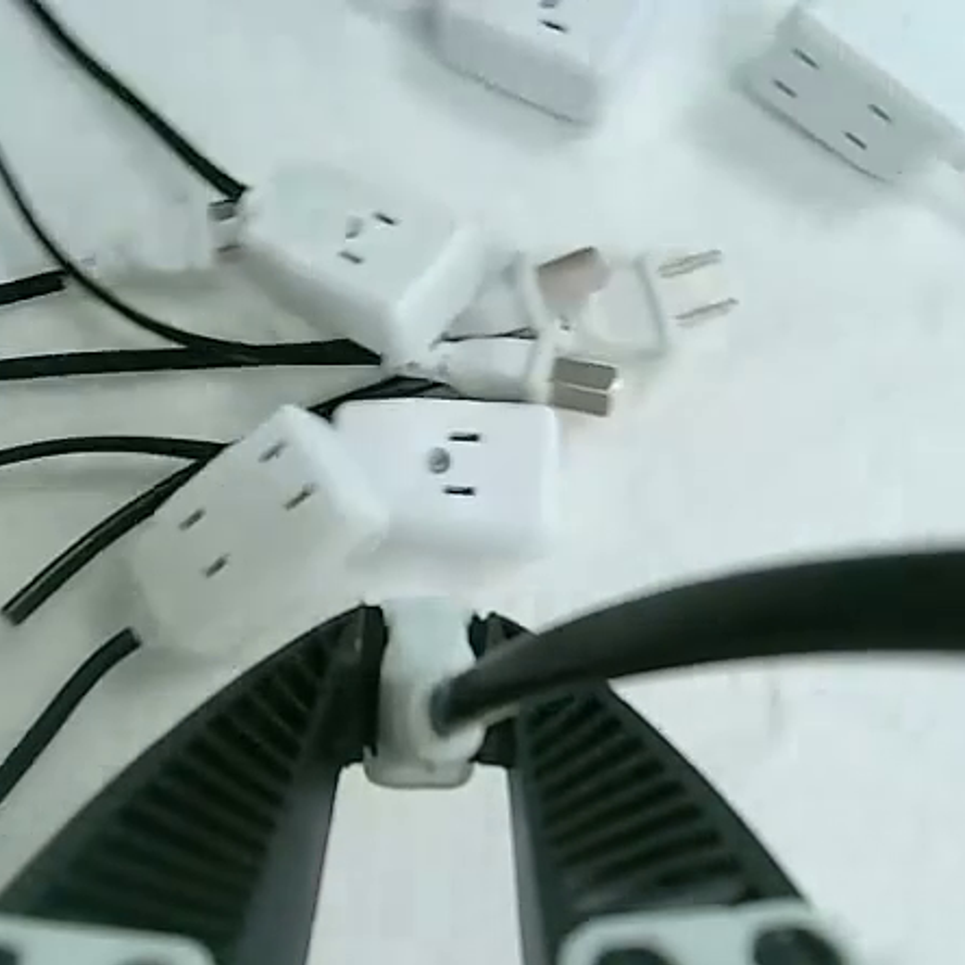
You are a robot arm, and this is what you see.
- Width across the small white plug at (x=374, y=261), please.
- about 3.4 cm
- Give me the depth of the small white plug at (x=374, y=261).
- about 20.9 cm
